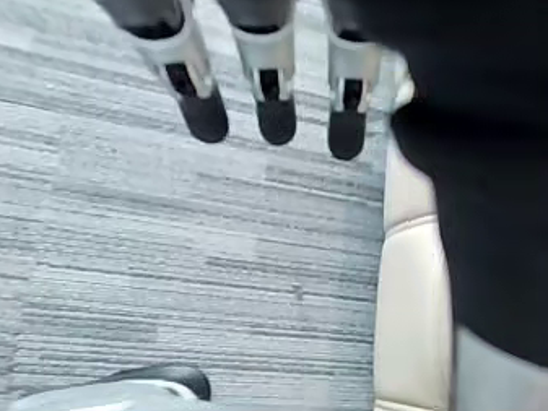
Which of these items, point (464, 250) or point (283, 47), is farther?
point (283, 47)

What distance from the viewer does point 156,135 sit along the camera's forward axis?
0.603 m

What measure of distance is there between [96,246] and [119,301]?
0.065 m

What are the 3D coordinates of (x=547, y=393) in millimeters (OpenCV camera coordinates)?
(34, 24, 57)

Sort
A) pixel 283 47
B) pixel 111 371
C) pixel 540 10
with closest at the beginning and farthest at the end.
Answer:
pixel 540 10 → pixel 283 47 → pixel 111 371

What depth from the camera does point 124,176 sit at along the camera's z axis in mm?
584

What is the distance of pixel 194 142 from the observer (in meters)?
0.609

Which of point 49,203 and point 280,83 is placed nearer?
point 280,83

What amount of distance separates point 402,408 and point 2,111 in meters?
0.522

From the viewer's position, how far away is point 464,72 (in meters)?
0.048

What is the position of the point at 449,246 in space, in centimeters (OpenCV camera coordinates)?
(2.3, 0.5, 6.1)

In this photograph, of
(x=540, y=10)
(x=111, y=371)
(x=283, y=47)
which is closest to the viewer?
(x=540, y=10)

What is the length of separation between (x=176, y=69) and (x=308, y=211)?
0.471m

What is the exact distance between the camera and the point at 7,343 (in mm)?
523

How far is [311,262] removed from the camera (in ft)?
1.952

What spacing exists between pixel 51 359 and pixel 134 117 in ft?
0.909

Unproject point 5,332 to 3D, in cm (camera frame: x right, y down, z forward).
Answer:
(-26.4, 12.9, 52.5)

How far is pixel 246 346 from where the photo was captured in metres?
0.556

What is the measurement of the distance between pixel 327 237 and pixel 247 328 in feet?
0.482

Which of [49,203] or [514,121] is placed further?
[49,203]

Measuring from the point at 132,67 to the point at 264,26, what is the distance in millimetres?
524

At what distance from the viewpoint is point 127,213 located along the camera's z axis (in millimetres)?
573

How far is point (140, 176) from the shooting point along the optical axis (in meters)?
0.587
